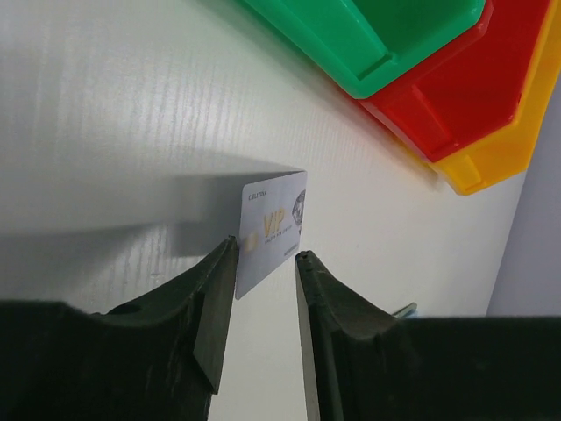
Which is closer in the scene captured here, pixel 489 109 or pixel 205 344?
pixel 205 344

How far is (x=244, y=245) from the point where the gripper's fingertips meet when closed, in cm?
2.3

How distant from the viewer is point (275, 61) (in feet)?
0.593

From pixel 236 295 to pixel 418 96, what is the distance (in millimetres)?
157

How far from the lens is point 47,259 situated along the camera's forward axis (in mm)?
127

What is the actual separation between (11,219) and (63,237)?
17 millimetres

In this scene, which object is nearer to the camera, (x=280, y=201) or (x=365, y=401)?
(x=365, y=401)

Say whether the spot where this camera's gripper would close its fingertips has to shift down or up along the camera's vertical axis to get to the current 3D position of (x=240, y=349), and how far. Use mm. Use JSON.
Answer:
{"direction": "down", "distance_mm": 66}

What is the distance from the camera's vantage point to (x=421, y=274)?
1.381 ft

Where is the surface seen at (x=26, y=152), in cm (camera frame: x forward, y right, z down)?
(11.4, -8.6, -2.1)

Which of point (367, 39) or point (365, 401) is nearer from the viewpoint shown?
point (365, 401)

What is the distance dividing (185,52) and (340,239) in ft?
0.572

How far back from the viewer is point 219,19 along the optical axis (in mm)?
153

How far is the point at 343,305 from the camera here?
0.084m

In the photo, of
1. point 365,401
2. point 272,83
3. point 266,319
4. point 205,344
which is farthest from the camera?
point 266,319

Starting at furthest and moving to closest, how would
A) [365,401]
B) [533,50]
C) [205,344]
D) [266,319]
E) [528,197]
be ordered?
[528,197]
[533,50]
[266,319]
[205,344]
[365,401]

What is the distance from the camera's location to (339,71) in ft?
0.578

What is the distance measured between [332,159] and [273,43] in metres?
0.087

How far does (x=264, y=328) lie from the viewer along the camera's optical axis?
0.744 feet

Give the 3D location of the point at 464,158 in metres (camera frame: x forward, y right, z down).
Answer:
(0.292, 0.156, -0.048)

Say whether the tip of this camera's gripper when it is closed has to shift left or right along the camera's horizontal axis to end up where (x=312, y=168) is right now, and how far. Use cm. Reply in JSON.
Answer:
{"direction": "right", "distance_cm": 2.6}

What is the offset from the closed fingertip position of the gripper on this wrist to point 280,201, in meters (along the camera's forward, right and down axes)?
(0.046, 0.005, -0.026)

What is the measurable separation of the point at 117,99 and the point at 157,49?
0.026m

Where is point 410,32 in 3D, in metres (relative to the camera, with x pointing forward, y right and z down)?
(0.167, 0.063, -0.090)

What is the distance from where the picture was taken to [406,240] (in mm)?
362

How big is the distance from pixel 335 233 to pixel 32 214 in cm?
19.1

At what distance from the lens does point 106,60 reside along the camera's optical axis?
125mm
